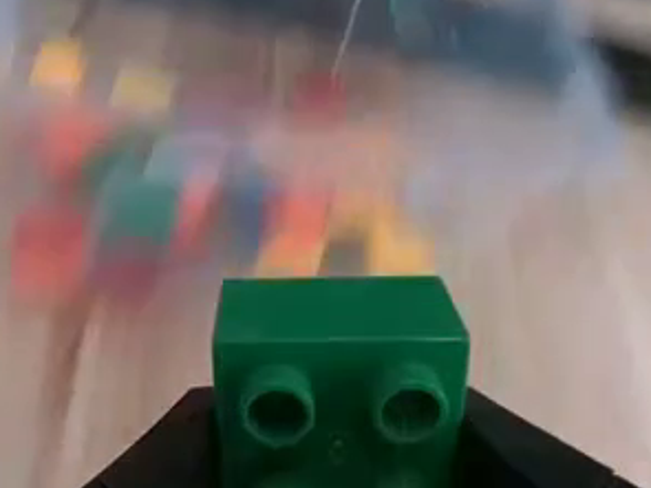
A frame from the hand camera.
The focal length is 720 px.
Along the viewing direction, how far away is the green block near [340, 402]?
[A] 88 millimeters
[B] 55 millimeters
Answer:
A
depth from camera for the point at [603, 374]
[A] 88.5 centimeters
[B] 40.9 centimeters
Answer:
B
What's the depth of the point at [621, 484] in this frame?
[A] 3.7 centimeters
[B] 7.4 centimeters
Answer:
B
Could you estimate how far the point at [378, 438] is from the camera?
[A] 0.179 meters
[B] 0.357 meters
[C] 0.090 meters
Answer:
C
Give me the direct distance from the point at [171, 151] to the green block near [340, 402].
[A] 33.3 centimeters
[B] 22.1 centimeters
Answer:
A
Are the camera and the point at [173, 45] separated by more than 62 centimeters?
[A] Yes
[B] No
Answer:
B
